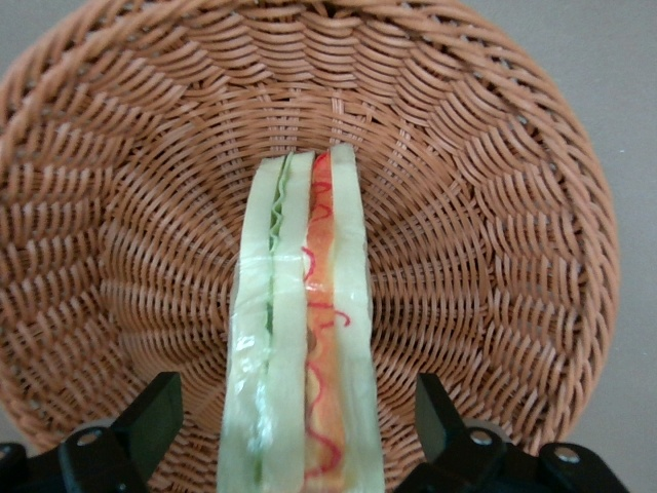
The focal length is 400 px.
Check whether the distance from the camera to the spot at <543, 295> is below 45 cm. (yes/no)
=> Yes
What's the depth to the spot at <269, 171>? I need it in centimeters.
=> ~18.5 cm
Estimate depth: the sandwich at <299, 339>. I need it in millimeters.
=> ~134 mm
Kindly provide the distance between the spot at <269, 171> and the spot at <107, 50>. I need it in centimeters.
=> ~7.7 cm
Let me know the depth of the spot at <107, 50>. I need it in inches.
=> ~6.0 in
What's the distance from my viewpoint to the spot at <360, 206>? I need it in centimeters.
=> ~17.0 cm
